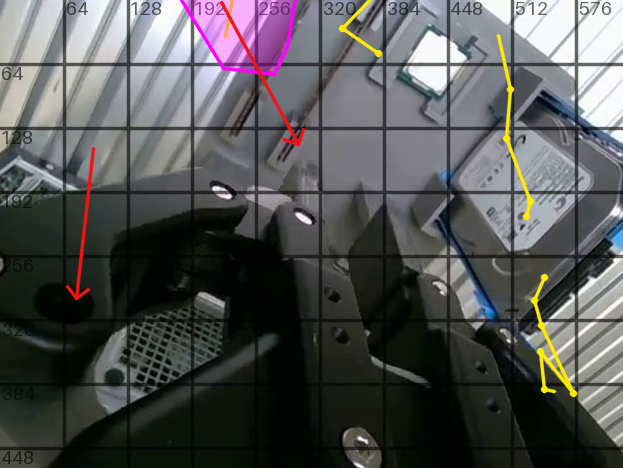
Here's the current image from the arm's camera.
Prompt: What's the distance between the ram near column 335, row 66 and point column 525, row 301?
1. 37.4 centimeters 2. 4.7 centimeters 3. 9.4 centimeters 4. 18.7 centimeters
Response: 4. 18.7 centimeters

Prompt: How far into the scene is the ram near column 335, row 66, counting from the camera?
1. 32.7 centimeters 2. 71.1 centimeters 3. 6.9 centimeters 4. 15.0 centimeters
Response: 1. 32.7 centimeters

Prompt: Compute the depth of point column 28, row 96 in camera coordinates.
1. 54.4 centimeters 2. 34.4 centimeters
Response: 2. 34.4 centimeters

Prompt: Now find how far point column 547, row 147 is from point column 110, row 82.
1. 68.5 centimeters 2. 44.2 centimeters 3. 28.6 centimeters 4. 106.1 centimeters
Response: 3. 28.6 centimeters

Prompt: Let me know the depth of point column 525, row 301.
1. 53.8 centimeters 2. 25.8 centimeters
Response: 2. 25.8 centimeters

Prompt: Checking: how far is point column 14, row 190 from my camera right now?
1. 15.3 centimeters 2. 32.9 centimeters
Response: 2. 32.9 centimeters

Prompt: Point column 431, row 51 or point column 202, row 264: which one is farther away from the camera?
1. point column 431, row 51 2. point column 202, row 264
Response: 1. point column 431, row 51

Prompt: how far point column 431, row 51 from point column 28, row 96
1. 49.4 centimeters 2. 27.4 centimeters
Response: 2. 27.4 centimeters

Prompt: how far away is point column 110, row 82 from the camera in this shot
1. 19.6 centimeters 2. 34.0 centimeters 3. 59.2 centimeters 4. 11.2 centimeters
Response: 2. 34.0 centimeters

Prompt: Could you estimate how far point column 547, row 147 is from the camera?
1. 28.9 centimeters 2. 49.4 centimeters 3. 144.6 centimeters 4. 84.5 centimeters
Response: 1. 28.9 centimeters

